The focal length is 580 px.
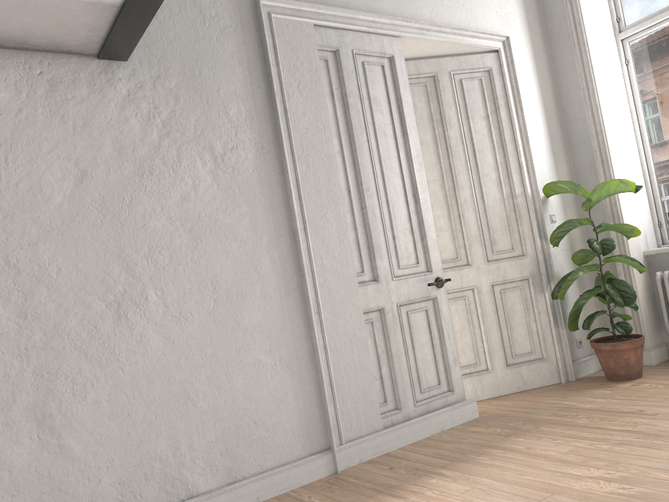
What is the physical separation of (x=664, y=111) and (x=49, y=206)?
4.88 m

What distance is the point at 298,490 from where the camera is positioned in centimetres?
322

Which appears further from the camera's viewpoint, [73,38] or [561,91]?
[561,91]

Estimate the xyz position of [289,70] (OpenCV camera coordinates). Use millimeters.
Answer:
(-288, -1176, 3669)

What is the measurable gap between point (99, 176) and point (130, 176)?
16 cm

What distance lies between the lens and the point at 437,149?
15.5 ft

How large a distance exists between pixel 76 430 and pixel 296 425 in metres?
1.19

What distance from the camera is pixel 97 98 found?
117 inches

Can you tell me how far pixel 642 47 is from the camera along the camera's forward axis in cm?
510

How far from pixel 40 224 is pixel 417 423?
254 cm

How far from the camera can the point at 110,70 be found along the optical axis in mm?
3042

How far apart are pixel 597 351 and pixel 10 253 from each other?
4.10m

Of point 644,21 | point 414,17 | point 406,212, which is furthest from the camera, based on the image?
point 644,21

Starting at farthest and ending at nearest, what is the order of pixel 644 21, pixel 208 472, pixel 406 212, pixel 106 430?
pixel 644 21, pixel 406 212, pixel 208 472, pixel 106 430

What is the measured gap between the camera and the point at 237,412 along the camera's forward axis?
316cm

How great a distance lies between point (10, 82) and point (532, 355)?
13.3 feet

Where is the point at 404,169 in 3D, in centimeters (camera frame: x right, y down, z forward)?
(50, -62, 414)

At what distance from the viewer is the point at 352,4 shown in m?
4.04

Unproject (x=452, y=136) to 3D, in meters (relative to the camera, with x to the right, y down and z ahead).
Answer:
(0.97, -0.98, 4.74)

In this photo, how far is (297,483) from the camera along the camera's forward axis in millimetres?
3267

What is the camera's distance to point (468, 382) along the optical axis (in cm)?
458

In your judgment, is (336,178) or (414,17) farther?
(414,17)
